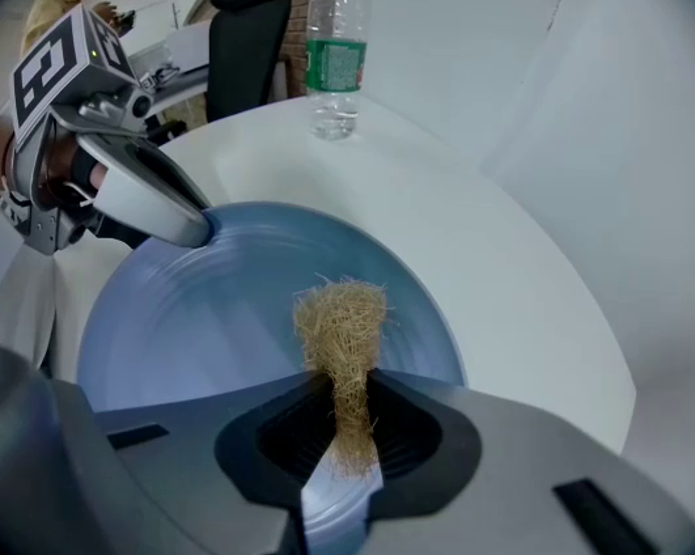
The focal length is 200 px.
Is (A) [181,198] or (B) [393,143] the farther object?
(B) [393,143]

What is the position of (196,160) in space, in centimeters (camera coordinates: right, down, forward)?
(-19.1, -14.7, 19.2)

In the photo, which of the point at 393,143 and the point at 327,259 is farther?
the point at 393,143

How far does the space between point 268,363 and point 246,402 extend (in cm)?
4.7

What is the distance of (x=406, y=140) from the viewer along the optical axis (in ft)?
0.789

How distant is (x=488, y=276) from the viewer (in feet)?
0.510

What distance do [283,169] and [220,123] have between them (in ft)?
0.608

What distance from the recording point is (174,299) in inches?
4.59

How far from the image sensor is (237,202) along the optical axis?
169 mm

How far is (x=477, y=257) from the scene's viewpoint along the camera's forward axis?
16.3 cm

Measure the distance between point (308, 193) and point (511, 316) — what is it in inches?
8.51

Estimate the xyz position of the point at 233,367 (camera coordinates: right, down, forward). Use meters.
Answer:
(-0.071, 0.056, 0.109)

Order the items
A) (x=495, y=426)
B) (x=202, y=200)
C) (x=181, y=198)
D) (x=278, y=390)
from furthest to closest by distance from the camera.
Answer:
(x=202, y=200) → (x=181, y=198) → (x=278, y=390) → (x=495, y=426)

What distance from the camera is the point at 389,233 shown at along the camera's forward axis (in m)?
0.165

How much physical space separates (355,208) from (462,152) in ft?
0.739

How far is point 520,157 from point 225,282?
38.1cm

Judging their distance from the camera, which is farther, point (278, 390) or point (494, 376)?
point (494, 376)

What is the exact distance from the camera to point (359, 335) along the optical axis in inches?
4.14

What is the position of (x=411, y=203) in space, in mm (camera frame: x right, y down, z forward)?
(64, -73, 183)

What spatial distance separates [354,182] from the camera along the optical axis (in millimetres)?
190

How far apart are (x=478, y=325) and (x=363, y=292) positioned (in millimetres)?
102

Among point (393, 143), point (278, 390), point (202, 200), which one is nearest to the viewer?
point (278, 390)

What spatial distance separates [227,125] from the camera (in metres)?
0.230
